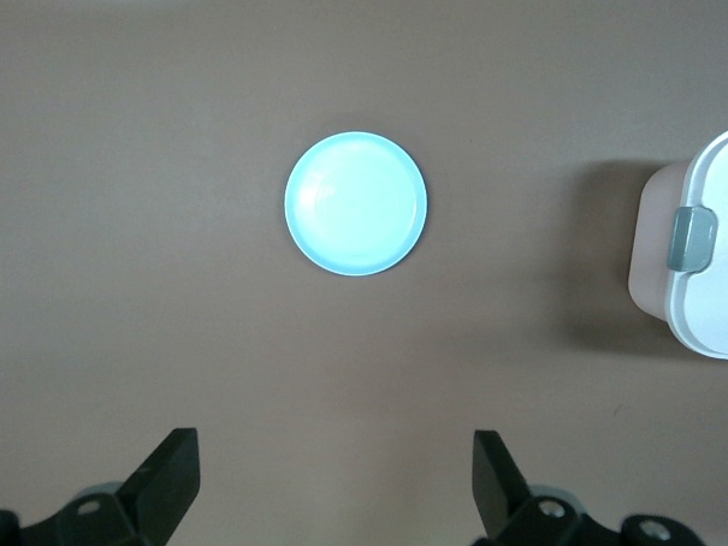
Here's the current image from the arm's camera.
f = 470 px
Question: How far into the scene is the point at (231, 67), counting from the camera, in millimetres? Answer in a sentence.
Answer: It's 614 mm away.

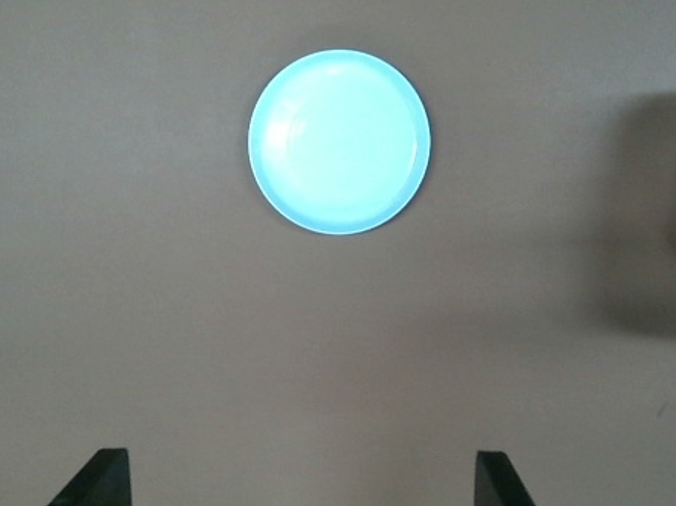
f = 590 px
Question: How far into the scene is the point at (272, 82), counting from the camera, in millimetres? Answer in a sentence.
Answer: It's 594 mm away.

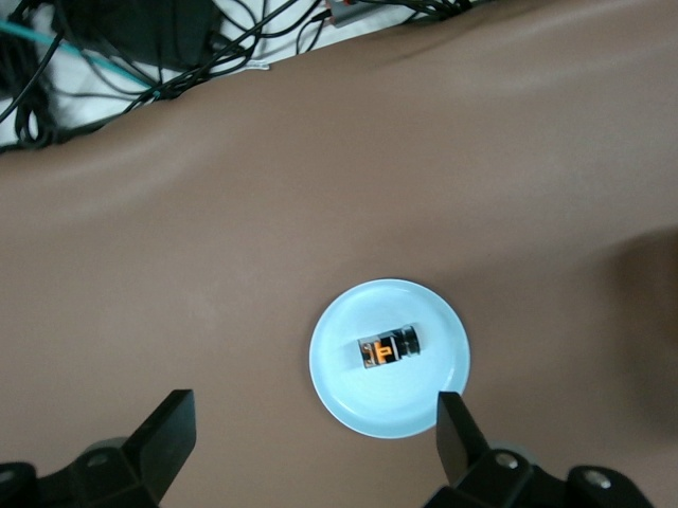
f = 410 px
Question: How far into the scene is the point at (278, 153), counting from the camera, in millimetres? Answer in a sentence.
Answer: It's 497 mm away.

